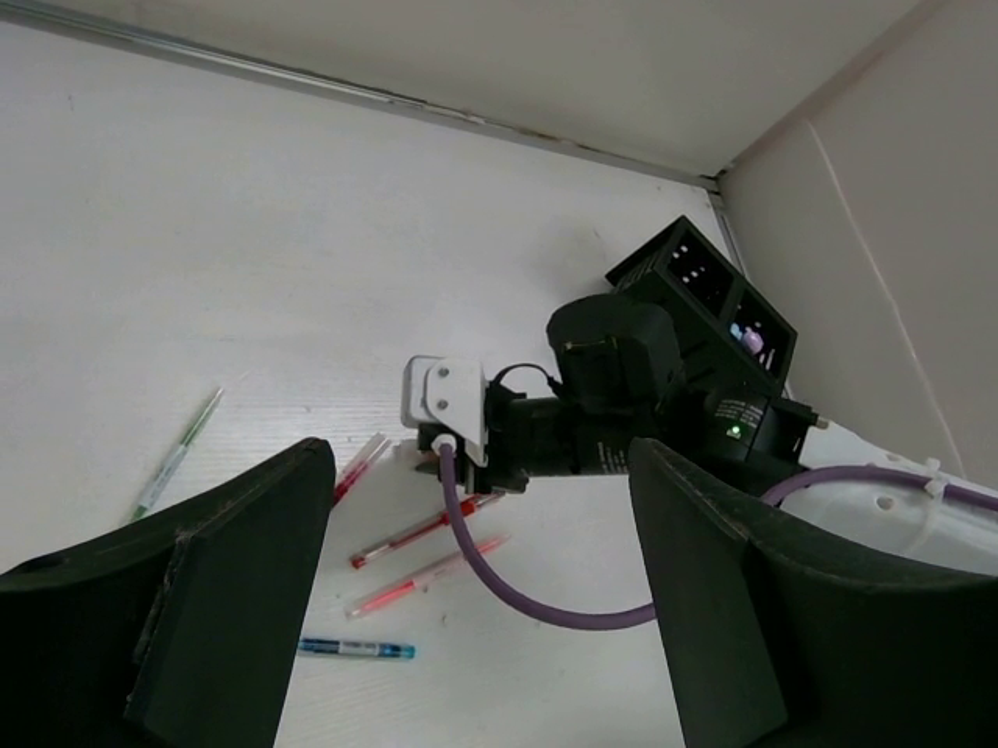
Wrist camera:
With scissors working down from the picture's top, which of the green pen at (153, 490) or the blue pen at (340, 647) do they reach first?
the green pen
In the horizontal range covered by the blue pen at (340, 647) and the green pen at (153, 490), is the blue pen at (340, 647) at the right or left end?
right
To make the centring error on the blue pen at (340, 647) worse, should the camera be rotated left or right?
right
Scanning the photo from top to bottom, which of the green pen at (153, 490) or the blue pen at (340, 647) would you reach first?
the green pen
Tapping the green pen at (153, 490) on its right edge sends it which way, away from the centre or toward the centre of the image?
away from the centre
